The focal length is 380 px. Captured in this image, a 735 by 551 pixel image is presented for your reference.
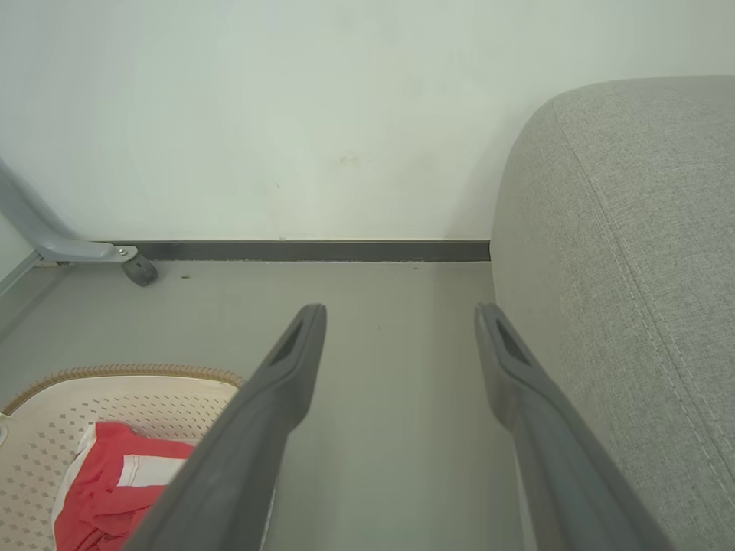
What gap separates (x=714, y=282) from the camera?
166 mm

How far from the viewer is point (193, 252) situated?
0.799 metres

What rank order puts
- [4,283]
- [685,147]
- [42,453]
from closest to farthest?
[685,147] → [42,453] → [4,283]

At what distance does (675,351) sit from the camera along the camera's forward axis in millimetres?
157

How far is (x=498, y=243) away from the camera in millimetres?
485

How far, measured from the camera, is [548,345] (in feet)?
0.833

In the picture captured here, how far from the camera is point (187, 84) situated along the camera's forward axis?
56.7 centimetres

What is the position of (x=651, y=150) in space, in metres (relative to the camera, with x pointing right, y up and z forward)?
(0.209, 0.094, 0.253)

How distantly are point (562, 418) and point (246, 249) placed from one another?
0.758m

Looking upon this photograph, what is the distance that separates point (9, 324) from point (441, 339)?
804mm

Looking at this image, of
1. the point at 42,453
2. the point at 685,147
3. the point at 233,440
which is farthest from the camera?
the point at 42,453

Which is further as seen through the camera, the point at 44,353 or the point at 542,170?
the point at 44,353

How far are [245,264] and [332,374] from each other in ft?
1.108

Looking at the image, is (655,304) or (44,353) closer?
(655,304)

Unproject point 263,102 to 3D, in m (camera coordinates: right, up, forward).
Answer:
(-0.145, 0.245, 0.564)

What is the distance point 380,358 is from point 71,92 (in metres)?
0.613

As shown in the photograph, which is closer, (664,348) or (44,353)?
(664,348)

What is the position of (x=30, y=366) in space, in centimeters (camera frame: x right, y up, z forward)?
(-57.2, -15.6, 66.5)

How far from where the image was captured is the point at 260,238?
747 millimetres

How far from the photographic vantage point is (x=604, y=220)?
9.28 inches

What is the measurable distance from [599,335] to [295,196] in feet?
1.835

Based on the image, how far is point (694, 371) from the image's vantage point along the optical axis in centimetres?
14.7

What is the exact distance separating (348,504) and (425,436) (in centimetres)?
12.4
